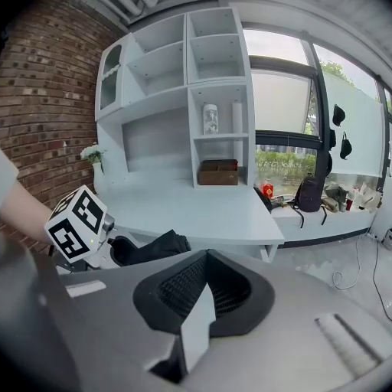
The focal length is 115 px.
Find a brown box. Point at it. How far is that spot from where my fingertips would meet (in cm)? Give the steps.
Where the fingertips would meet: at (201, 248), depth ~ 10.7 cm
Brown box: at (217, 172), depth ~ 54.4 cm
Forward = object depth - fingertip depth = 54.4 - 10.7 = 43.7 cm
Right of the fingertips ~ 5.0 cm
Down from the fingertips ~ -15.5 cm
Total distance = sqrt(forward**2 + right**2 + down**2) = sqrt(43.7**2 + 5.0**2 + (-15.5)**2) = 46.6 cm
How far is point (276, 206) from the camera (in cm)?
108.1
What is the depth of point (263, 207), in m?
0.358
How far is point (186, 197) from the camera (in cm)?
48.6
